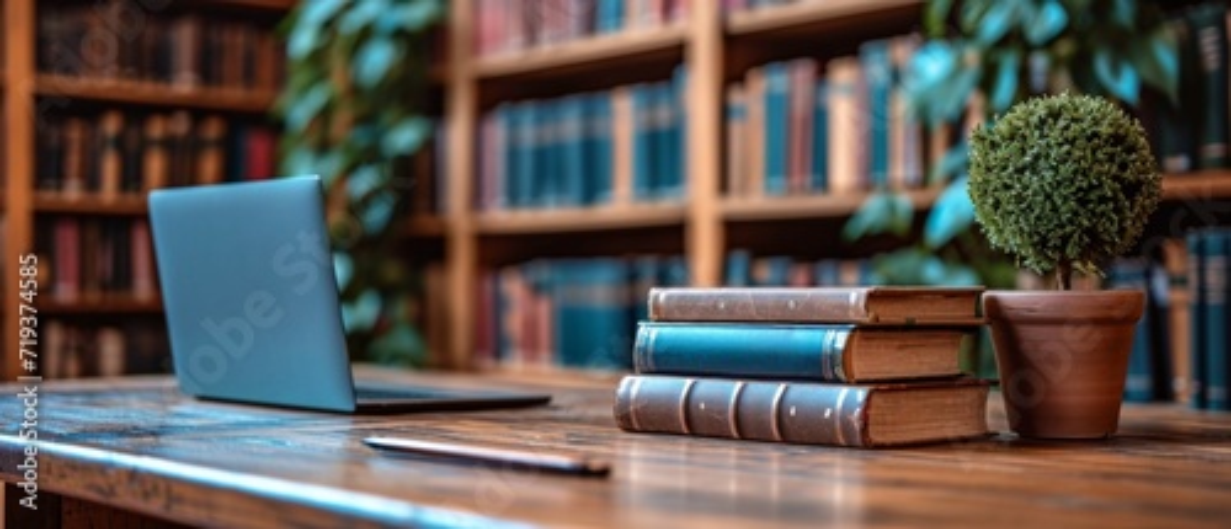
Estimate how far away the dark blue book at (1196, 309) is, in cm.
233.9
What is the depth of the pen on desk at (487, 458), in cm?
104.0
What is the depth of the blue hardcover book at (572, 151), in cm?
350.8
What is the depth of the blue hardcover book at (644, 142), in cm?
334.4
